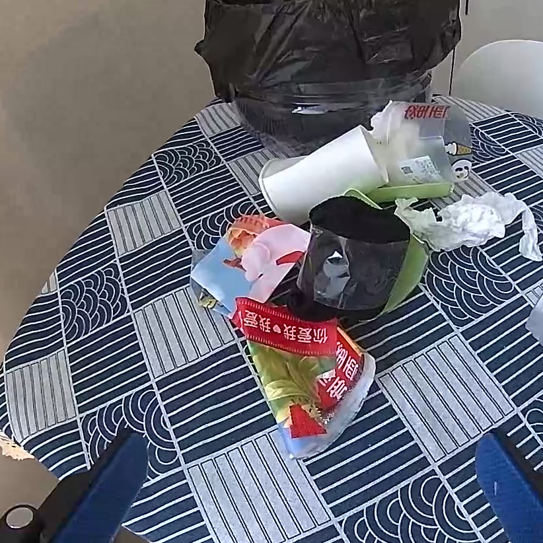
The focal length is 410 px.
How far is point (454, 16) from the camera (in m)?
0.30
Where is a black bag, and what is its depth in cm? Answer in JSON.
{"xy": [312, 51], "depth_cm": 28.0}
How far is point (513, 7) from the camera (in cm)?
92.6
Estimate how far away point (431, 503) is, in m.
0.23
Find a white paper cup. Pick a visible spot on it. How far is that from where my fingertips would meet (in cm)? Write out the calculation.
Where the fingertips would meet: at (309, 424), depth ≈ 13.1 cm
White paper cup: at (345, 164), depth ≈ 29.5 cm
Ahead = object depth − fingertip depth = 29.5 − 13.1 = 16.4 cm
Right of the fingertips ≈ 2.7 cm
Down from the fingertips ≈ -15.2 cm
Straight-line distance = √(ahead² + right² + down²) = √(16.4² + 2.7² + (-15.2)²) = 22.5 cm
